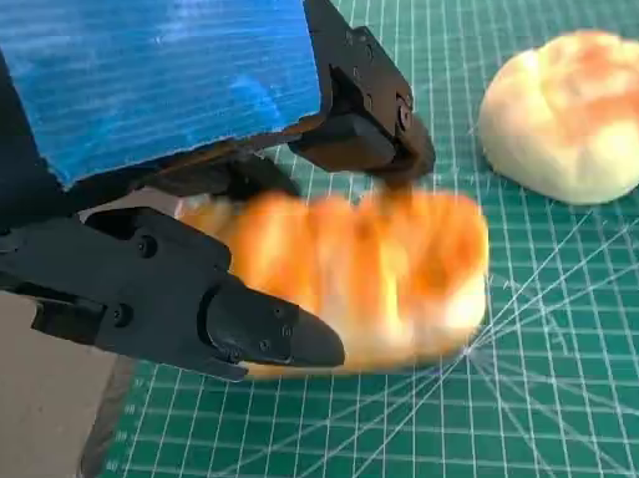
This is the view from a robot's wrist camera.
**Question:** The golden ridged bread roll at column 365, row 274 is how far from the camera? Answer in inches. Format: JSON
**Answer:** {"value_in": 5.6}

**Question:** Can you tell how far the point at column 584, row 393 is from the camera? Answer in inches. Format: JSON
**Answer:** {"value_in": 6.3}

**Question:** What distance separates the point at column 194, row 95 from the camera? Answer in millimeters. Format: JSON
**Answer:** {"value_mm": 62}

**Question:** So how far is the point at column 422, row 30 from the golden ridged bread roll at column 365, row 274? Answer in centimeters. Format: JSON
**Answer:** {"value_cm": 21.5}

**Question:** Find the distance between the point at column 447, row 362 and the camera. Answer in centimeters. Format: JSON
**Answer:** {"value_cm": 17.3}

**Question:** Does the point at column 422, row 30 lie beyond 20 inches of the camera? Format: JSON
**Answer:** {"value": false}

